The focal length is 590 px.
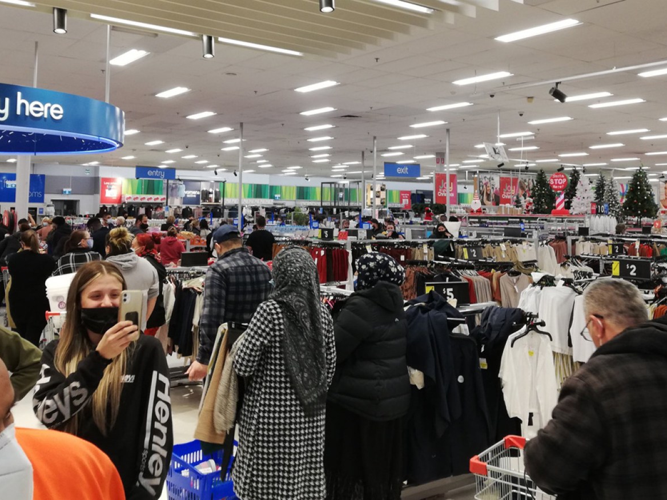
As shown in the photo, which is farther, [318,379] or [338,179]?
[338,179]

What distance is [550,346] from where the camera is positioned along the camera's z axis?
138 inches

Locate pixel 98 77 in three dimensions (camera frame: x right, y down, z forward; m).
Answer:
(-4.14, -3.04, 10.24)

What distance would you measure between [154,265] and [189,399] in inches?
55.1

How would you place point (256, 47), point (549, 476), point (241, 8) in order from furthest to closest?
1. point (256, 47)
2. point (241, 8)
3. point (549, 476)

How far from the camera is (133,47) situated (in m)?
8.36

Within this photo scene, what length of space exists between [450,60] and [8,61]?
6.92m

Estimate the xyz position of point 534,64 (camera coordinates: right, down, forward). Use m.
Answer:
(3.09, -2.86, 9.13)

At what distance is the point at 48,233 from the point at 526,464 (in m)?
10.8

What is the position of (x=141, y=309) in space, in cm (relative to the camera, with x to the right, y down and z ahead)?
(-57, 18, 172)

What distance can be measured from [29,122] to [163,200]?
821 inches

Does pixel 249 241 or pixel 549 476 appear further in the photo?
pixel 249 241

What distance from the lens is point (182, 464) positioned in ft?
10.8

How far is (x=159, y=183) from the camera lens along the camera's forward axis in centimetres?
2715

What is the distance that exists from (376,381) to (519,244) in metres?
7.28

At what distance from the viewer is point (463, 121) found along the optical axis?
14442mm

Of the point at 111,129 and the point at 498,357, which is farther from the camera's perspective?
the point at 111,129

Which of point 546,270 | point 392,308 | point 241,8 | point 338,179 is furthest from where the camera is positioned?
point 338,179

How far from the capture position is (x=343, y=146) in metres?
19.8

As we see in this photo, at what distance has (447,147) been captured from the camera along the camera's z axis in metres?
15.8

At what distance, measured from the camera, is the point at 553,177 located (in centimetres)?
1727

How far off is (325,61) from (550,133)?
9.56 metres

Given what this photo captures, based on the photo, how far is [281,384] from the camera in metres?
2.58
